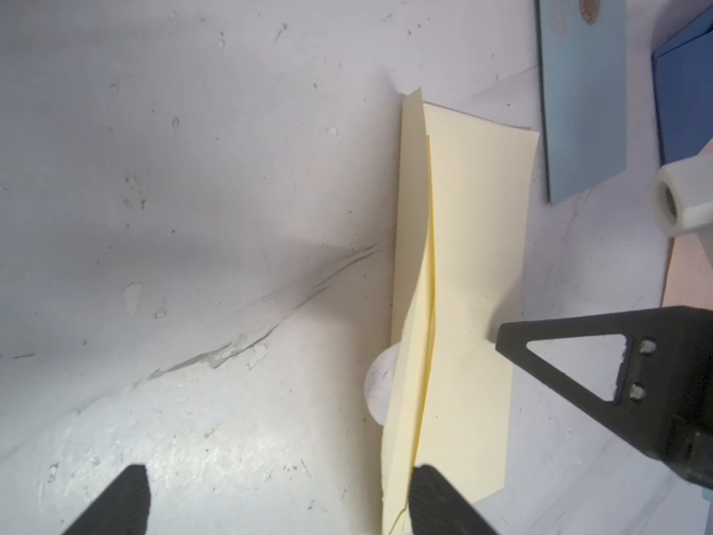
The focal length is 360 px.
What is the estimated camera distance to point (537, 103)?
258mm

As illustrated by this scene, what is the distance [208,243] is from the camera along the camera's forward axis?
130 mm

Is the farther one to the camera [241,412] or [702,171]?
[702,171]

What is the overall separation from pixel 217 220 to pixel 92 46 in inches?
2.51

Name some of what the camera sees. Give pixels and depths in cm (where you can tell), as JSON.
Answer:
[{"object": "light blue envelope", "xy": [583, 73], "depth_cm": 28.4}, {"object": "bit there", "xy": [419, 319]}]

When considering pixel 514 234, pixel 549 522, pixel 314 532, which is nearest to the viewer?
pixel 314 532

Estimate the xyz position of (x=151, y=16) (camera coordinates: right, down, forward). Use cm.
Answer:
(-6.8, -7.8, 11.2)

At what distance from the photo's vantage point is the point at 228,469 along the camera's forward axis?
14.4 centimetres

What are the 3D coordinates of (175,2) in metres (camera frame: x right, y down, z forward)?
(-0.062, -0.085, 0.117)

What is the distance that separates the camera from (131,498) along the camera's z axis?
2.95 inches

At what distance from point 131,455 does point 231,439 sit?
3.9 centimetres

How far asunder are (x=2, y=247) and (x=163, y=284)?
49 millimetres

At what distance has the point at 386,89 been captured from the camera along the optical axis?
7.13 inches

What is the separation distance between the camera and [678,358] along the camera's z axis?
0.634ft

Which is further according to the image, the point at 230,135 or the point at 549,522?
the point at 549,522

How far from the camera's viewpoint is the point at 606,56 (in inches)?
11.86

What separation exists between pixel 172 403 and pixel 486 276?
191 millimetres

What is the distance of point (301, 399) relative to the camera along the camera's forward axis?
0.539 ft
